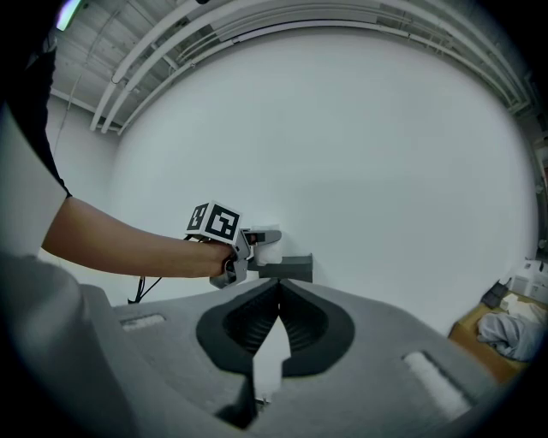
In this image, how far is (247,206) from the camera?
1.416ft

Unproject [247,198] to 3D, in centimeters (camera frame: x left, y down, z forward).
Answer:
(9.7, -6.0, 43.4)

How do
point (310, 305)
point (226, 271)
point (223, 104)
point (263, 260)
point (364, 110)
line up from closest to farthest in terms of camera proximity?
point (310, 305)
point (226, 271)
point (263, 260)
point (364, 110)
point (223, 104)

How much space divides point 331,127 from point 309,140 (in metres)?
0.097

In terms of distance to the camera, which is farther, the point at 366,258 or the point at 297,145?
the point at 297,145

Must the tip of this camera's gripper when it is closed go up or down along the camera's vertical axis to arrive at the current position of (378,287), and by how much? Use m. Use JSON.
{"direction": "down", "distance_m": 0.174}

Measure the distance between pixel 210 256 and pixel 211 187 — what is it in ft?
1.196

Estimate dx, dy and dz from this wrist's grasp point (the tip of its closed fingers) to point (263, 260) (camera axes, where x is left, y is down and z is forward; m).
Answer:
(0.022, 0.053, 0.193)

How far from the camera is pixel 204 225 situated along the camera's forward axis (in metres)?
0.182

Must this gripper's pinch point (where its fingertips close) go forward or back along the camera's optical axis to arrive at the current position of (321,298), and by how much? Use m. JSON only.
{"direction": "back", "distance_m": 0.037}

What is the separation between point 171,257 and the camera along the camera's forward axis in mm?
153

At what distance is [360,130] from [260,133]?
1.197ft

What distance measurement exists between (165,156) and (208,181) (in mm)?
438

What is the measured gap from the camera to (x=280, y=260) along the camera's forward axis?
311 mm

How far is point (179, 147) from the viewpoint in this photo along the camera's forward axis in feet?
1.820

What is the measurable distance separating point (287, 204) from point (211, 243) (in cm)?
26.0

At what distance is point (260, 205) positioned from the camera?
0.421m

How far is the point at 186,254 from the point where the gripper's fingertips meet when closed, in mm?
140

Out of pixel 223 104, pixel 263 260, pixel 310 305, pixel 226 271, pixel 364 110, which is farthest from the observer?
pixel 223 104

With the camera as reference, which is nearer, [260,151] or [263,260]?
[263,260]

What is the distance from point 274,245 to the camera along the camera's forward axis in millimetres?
297

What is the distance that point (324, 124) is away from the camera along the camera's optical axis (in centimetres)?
38.5

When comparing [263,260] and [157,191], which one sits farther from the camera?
[157,191]

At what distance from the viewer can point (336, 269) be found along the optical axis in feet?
1.153

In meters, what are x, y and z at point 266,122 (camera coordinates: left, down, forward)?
(0.033, -0.364, 0.438)

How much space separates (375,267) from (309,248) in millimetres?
218

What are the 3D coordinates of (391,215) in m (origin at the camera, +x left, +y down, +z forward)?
(-0.359, -0.003, 0.320)
